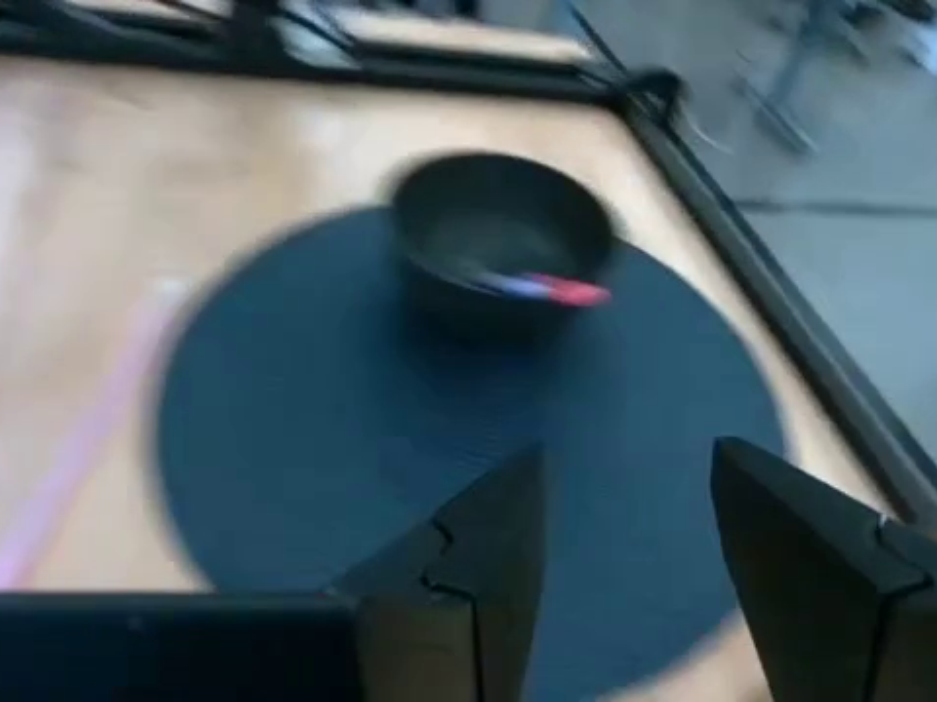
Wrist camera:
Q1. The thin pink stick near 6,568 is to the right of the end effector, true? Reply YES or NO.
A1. NO.

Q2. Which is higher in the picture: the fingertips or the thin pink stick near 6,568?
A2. The fingertips.

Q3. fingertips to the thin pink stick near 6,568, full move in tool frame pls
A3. Left: 24.3 centimetres, down: 12.0 centimetres, forward: 11.6 centimetres.

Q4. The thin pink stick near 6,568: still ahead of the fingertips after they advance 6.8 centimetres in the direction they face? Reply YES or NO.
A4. YES.

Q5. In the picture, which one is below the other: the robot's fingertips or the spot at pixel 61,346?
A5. The robot's fingertips.

